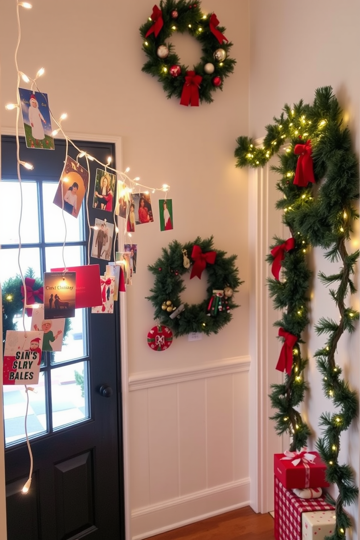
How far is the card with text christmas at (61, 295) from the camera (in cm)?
124.6
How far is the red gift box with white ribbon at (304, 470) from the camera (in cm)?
210.4
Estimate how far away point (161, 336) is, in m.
2.486
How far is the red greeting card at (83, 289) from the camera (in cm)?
133.1
